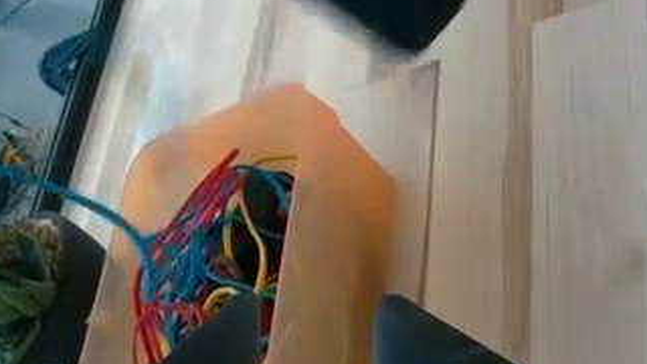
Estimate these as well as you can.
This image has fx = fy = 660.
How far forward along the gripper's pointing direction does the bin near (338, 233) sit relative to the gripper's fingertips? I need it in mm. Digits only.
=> 141
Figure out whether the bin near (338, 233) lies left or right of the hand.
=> right
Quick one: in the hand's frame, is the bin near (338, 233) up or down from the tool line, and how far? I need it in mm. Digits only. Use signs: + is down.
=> 41
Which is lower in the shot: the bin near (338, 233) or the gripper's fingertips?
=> the gripper's fingertips
